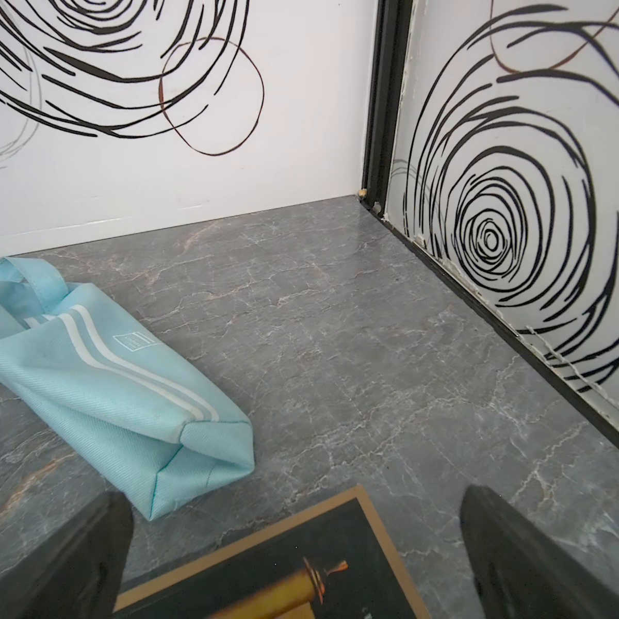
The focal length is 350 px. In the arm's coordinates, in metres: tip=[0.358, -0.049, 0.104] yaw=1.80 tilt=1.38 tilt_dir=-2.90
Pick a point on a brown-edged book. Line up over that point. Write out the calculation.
Brown-edged book: at (281, 568)
Going straight down, the gripper lands at: (303, 604)
Gap right in the image ≈ -0.010 m
Gap up in the image ≈ 0.013 m
Image right, in the arm's axes = (cos(yaw), sin(yaw)) = (cos(1.80), sin(1.80)) = (-0.227, 0.974)
Image up, in the arm's axes = (-sin(yaw), cos(yaw)) = (-0.974, -0.227)
Move = gap right * image right + gap up * image up = -0.010 * (-0.227, 0.974) + 0.013 * (-0.974, -0.227) = (-0.010, -0.013) m
Target = tip + move = (0.358, -0.049) + (-0.010, -0.013) = (0.348, -0.062) m
Length of the move = sqrt((-0.010)^2 + (-0.013)^2) = 0.016 m
Lined up before the move (within 0.02 m)? 0.016 < 0.02, so yes
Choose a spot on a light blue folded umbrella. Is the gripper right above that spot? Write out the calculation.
Light blue folded umbrella: at (89, 369)
Going straight down, the gripper lands at: (303, 604)
Gap right in the image ≈ -0.111 m
Gap up in the image ≈ 0.086 m
Image right, in the arm's axes = (cos(yaw), sin(yaw)) = (cos(1.80), sin(1.80)) = (-0.227, 0.974)
Image up, in the arm's axes = (-sin(yaw), cos(yaw)) = (-0.974, -0.227)
Move = gap right * image right + gap up * image up = -0.111 * (-0.227, 0.974) + 0.086 * (-0.974, -0.227) = (-0.059, -0.128) m
Target = tip + move = (0.358, -0.049) + (-0.059, -0.128) = (0.299, -0.177) m
Length of the move = sqrt((-0.059)^2 + (-0.128)^2) = 0.141 m
Lined up (within 0.02 m)? 0.141 >= 0.02, so no
